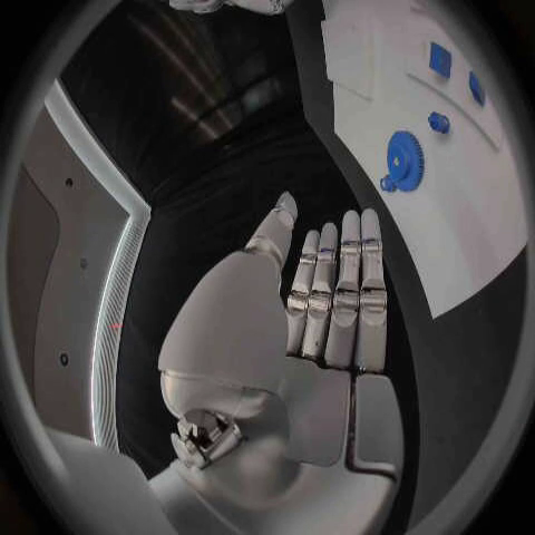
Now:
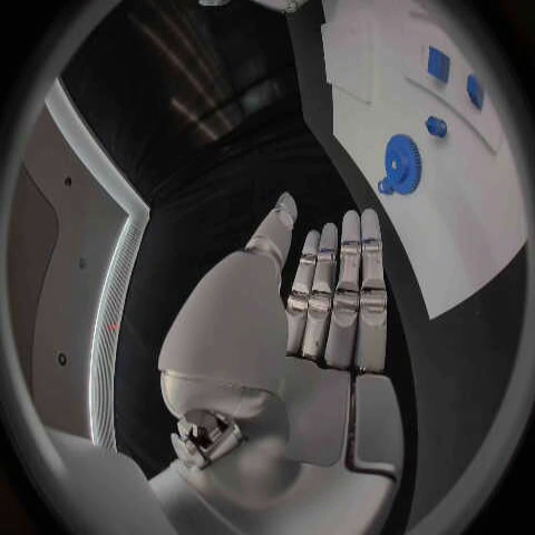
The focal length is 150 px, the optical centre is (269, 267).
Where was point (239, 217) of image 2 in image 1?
[239, 216]
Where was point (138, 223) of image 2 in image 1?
[140, 223]
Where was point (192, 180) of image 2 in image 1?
[192, 179]
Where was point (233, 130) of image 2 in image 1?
[233, 129]
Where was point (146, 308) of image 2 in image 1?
[147, 307]
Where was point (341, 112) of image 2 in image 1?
[342, 109]
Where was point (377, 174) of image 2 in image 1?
[379, 171]
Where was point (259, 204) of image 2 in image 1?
[259, 203]
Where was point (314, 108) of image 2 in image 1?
[315, 106]
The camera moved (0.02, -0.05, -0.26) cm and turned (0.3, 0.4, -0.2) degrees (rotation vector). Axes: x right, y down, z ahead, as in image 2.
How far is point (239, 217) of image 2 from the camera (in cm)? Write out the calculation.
Same point in image 1: (239, 216)
Lens distortion: too large to triangulate
Depth by eye ≈ 98.3 cm
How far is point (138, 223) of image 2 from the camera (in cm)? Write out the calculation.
Same point in image 1: (140, 223)
Lens distortion: too large to triangulate
Depth by eye ≈ 133.7 cm
